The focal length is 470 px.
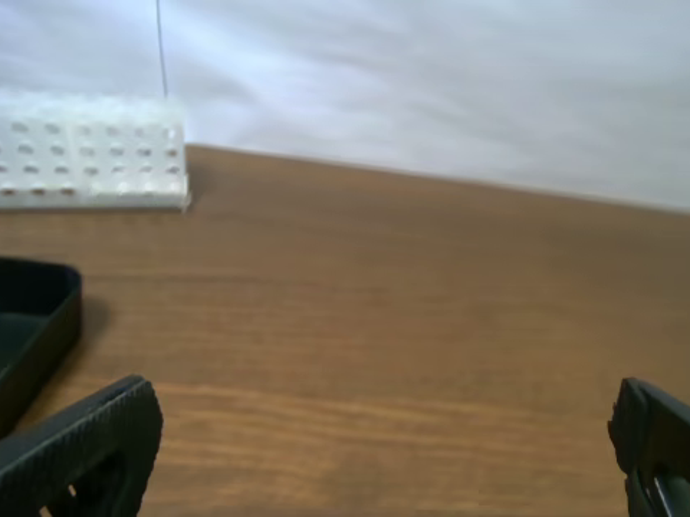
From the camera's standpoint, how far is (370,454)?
278mm

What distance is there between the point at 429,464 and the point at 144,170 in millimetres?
344

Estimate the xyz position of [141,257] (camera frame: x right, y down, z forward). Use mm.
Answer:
(-170, 0, 410)

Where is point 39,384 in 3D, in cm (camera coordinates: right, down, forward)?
(-17.6, 7.3, 28.5)

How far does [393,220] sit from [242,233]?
16.0cm

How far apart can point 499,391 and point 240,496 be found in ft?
0.607

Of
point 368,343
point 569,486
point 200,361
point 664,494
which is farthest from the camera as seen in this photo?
point 368,343

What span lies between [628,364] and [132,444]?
39.0cm

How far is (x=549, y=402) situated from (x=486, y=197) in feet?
1.061

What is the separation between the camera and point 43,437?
0.074 m

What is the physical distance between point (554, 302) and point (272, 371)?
0.875 ft

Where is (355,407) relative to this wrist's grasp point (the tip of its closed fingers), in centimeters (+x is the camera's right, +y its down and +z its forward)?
(-0.2, 6.7, 20.8)

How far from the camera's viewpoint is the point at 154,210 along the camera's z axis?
1.550 ft

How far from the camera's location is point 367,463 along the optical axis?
10.72 inches

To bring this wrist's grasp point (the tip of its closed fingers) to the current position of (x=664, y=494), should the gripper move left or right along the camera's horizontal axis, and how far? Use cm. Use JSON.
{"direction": "right", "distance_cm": 4.6}

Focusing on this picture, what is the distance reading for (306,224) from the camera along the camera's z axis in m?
0.484

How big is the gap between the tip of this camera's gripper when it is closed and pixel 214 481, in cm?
19.8

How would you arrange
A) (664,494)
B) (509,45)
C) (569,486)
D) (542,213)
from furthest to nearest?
(542,213) > (509,45) > (569,486) > (664,494)

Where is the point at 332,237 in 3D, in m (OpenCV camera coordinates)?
(-0.011, -0.021, 0.470)

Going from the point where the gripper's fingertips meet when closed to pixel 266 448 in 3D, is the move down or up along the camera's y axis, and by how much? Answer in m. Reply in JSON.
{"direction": "down", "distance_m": 0.080}

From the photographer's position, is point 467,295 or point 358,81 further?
point 358,81

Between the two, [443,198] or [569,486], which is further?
[443,198]

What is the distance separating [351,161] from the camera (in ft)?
2.043

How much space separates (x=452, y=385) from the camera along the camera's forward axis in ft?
1.077

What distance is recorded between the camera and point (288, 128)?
0.601 meters

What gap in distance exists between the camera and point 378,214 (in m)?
0.519

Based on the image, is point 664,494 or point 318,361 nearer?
point 664,494
